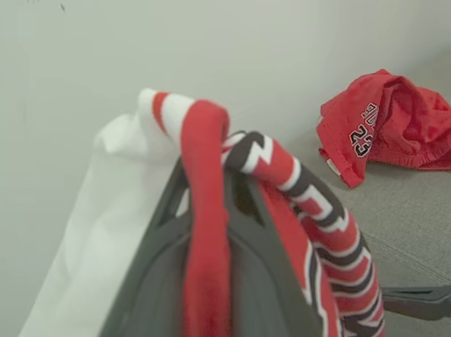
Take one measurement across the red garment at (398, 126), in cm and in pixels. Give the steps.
Physical span ≈ 11.9 cm
Edges: (391, 75), (405, 166)
Apparent span = √((405 - 391)² + (166 - 75)²) = 92 px
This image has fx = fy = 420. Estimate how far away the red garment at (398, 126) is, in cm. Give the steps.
Distance = focal length · physical span / apparent span = 420 · 11.9 / 92 = 54.3 cm
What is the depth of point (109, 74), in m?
0.609
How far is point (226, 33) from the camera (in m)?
0.714
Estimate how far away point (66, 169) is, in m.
0.612
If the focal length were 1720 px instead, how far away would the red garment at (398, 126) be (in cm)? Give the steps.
Distance = focal length · physical span / apparent span = 1720 · 11.9 / 92 = 222.5 cm
